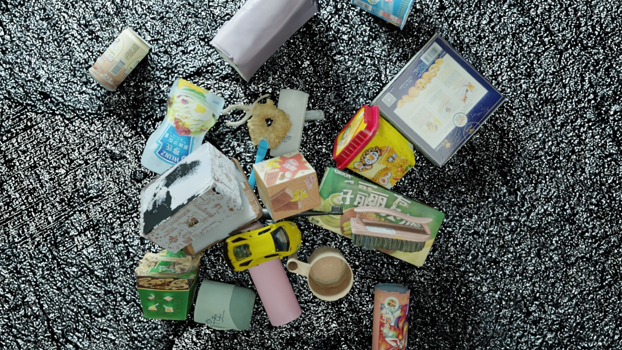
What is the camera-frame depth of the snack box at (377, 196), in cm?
95.9
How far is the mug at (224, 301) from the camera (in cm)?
97.6
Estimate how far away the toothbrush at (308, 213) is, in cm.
93.4
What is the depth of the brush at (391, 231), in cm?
89.6
